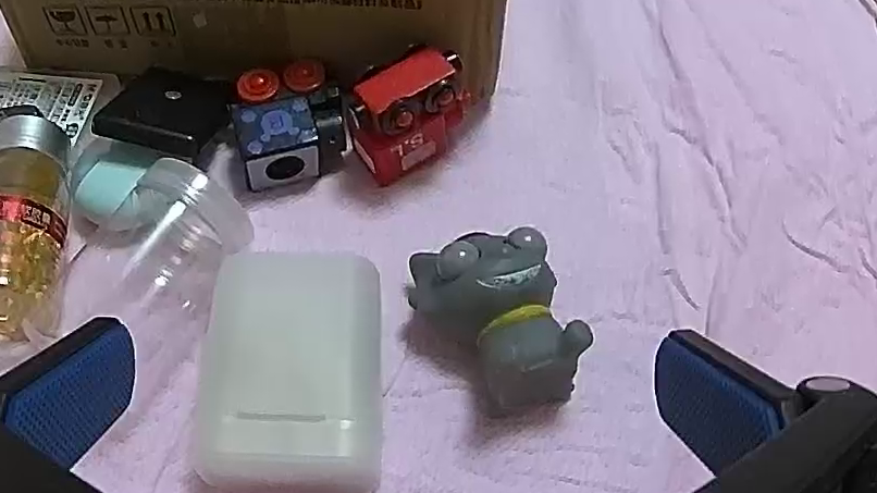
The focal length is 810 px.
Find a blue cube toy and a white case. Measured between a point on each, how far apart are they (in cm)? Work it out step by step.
Blue cube toy: at (285, 138), depth ≈ 34.7 cm
White case: at (292, 371), depth ≈ 26.5 cm
Difference in the image plane ≈ 8.0 cm
Depth difference = 34.7 − 26.5 = 8.2 cm
Straight-line distance = √(difference in the image plane² + depth difference²) = √(8.0² + 8.2²) = 11.5 cm
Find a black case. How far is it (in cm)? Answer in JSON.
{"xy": [159, 111], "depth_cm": 35.2}
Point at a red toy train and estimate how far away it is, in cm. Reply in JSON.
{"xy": [409, 126], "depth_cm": 34.5}
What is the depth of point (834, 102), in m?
0.39
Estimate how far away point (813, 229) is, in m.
0.34
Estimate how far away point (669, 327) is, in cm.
31.6
